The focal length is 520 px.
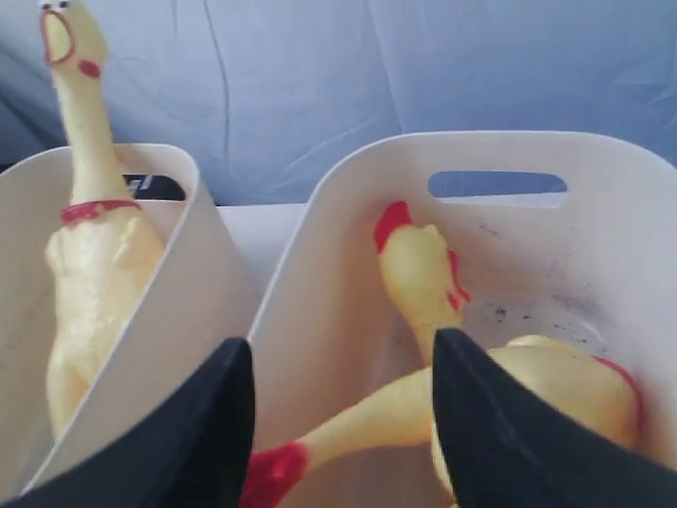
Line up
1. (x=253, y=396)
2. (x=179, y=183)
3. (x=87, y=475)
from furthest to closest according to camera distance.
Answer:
(x=179, y=183), (x=253, y=396), (x=87, y=475)

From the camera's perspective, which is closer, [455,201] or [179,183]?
[455,201]

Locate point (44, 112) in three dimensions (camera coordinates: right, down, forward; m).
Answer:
(-0.488, -0.200, 0.879)

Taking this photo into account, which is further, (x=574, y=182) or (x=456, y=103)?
(x=456, y=103)

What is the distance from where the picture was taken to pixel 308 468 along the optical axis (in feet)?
0.725

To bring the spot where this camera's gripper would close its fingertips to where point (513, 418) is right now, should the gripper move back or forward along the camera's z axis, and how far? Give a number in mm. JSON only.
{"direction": "back", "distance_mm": 40}

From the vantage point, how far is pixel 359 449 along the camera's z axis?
234 millimetres

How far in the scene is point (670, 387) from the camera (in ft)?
0.766

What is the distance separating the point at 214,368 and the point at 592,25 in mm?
442

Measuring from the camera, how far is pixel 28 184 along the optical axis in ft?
1.292

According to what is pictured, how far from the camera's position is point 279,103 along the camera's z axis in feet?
1.919

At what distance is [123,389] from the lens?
258mm

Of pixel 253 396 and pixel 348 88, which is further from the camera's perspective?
pixel 348 88

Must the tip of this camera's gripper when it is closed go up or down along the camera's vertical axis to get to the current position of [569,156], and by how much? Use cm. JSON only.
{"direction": "up", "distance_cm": 7.3}

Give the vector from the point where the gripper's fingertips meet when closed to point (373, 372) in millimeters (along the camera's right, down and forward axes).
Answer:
(23, 60, 229)

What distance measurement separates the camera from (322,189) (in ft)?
0.938

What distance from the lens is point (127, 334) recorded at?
25.5cm

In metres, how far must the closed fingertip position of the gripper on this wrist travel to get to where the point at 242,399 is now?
0.024

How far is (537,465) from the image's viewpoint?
6.7 centimetres

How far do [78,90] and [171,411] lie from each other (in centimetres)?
31.7

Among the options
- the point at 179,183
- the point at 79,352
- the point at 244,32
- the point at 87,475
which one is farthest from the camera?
the point at 244,32

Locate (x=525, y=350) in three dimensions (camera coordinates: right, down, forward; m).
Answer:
(0.084, 0.053, 0.235)

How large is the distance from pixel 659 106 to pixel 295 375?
0.410 m

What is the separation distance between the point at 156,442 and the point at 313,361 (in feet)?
0.682

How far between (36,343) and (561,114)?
49.5 cm

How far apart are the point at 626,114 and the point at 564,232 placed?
0.820ft

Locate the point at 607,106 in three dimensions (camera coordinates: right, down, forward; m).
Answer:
(0.247, -0.115, 0.480)
